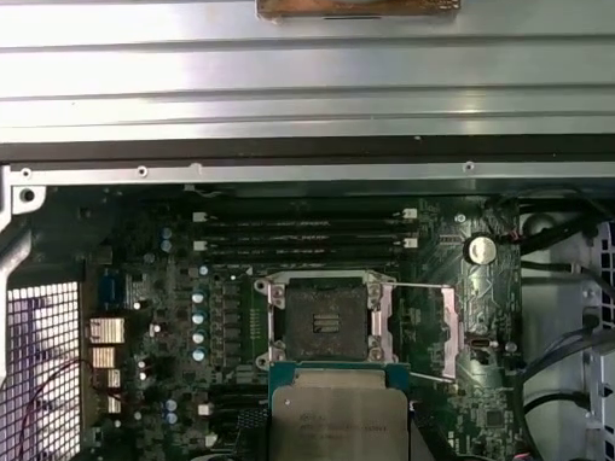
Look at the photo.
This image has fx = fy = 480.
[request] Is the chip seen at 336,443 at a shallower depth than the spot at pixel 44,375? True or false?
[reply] True
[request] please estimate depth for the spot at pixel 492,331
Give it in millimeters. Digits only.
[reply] 346
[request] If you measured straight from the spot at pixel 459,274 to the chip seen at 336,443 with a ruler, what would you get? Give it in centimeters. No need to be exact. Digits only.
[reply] 23
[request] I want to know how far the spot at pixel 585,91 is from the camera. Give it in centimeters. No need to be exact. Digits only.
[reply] 38
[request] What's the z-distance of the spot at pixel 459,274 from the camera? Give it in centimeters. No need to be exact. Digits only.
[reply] 35
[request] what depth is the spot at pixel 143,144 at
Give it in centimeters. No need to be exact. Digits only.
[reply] 20
